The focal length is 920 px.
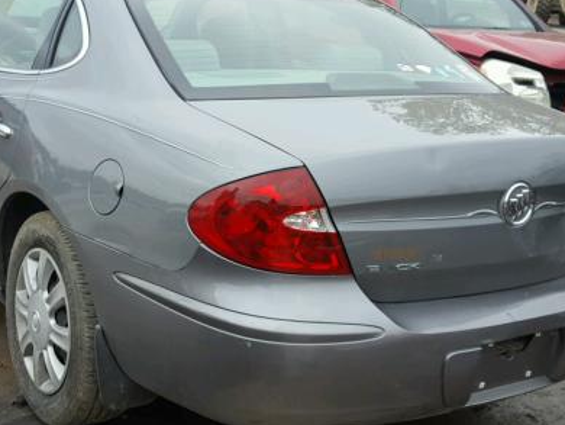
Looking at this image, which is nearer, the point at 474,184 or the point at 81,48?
the point at 474,184

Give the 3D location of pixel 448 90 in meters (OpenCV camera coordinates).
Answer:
(0.58, -0.43, 3.24)

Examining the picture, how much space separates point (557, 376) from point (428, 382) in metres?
0.54

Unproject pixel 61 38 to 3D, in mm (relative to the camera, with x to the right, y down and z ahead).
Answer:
(-776, -611, 3171)

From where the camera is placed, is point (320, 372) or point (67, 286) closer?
point (320, 372)

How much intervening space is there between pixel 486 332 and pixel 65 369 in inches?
50.1

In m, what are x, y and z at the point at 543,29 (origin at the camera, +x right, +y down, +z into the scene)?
(2.20, -1.54, 7.74)

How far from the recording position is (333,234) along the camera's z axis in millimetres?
2351

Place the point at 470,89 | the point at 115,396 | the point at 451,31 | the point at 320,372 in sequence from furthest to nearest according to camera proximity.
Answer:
the point at 451,31
the point at 470,89
the point at 115,396
the point at 320,372

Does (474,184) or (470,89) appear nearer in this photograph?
(474,184)

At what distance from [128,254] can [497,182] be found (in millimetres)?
1032

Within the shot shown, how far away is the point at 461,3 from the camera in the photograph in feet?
25.0

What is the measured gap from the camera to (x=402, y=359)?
2379mm

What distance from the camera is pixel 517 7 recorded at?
798cm

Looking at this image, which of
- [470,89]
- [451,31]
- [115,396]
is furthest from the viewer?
[451,31]

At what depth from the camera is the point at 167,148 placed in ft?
8.19

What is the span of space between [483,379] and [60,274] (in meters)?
1.29

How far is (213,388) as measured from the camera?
2390 millimetres

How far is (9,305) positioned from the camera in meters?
3.19

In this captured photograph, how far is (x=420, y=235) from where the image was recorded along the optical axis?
244 cm

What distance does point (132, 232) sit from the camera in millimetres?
2493

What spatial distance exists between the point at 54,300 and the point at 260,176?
3.21ft

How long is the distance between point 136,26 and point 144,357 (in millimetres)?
1096
